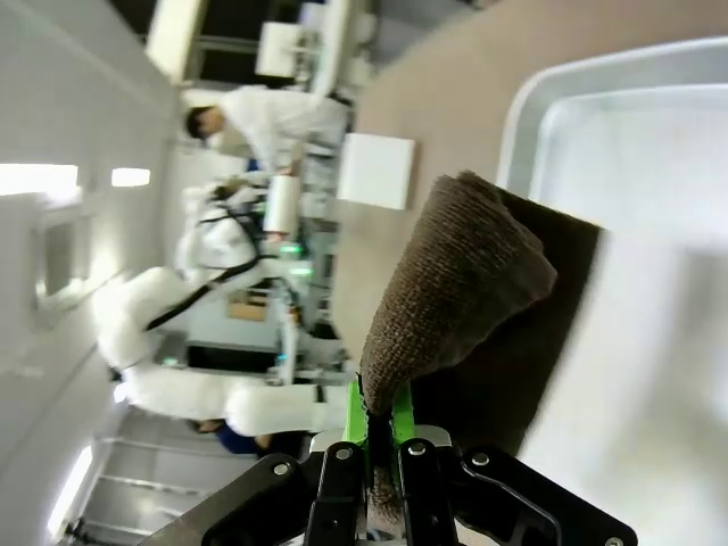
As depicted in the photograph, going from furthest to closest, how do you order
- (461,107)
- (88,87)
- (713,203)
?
(88,87) → (461,107) → (713,203)

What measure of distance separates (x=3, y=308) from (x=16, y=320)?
17.2 centimetres

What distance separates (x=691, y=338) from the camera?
6.90 inches

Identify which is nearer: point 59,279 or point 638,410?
point 638,410

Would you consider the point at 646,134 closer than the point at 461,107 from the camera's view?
Yes

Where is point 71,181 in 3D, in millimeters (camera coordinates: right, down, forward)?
(-2227, -763, 2551)

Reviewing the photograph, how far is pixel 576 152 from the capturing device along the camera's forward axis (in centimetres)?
27.6

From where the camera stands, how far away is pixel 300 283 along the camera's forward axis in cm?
236.0

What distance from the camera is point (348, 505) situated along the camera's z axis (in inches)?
3.39

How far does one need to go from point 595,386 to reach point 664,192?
0.437ft

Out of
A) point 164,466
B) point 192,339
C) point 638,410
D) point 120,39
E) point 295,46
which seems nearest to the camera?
point 638,410

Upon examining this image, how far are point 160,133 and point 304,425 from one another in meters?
5.11

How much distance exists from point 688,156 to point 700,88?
0.04m

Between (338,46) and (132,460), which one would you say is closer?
(338,46)

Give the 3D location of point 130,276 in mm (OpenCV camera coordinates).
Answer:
(-2614, -53, 4163)

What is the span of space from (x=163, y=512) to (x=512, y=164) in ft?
12.51

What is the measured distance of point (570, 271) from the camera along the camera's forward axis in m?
0.14

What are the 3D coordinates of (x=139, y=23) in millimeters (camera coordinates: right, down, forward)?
(-3024, -3480, 4245)

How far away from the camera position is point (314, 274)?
232.6 centimetres

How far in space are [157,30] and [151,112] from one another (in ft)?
4.58

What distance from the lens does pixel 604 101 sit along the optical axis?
24.3 centimetres

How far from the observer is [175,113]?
5.17 meters

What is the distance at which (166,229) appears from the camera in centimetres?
531.7
